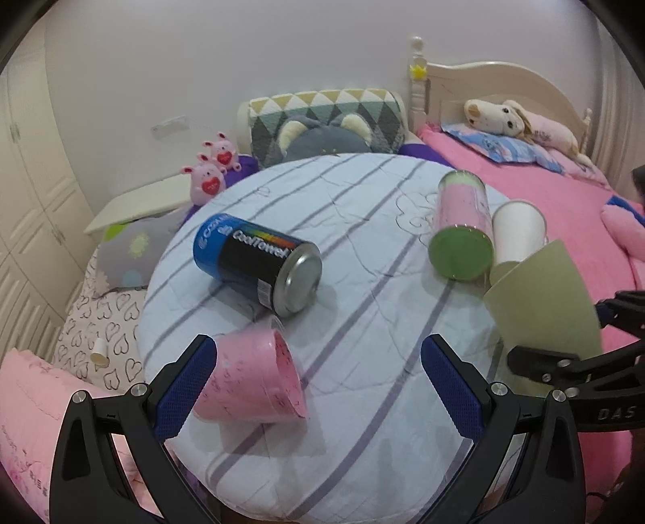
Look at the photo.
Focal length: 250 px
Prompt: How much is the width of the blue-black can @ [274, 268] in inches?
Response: Roughly 2.3 inches.

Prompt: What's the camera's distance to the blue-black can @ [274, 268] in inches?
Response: Roughly 6.8 inches.

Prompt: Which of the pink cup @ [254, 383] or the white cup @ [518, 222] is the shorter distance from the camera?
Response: The pink cup.

